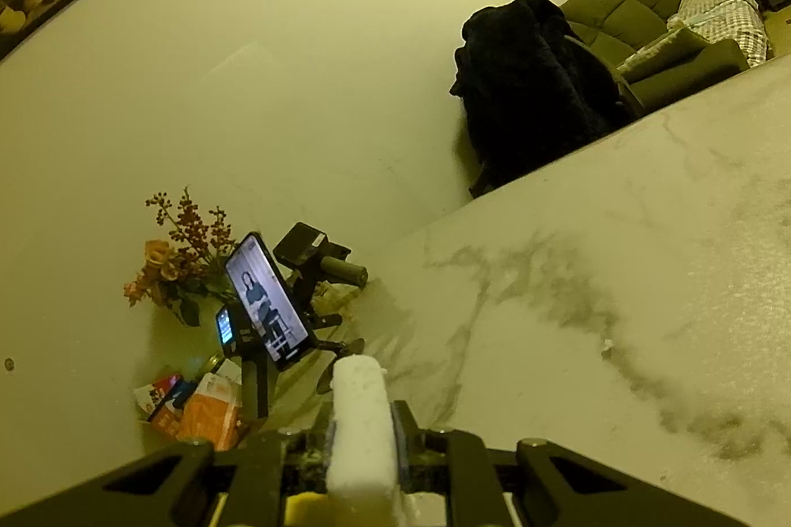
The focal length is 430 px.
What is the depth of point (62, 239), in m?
0.76
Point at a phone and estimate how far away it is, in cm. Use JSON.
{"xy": [260, 286], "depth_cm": 46.4}
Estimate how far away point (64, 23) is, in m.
0.73
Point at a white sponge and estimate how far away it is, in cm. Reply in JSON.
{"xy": [361, 480], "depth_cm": 8.3}
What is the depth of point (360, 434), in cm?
9.7
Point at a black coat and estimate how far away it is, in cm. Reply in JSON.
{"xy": [539, 98], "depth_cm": 83.0}
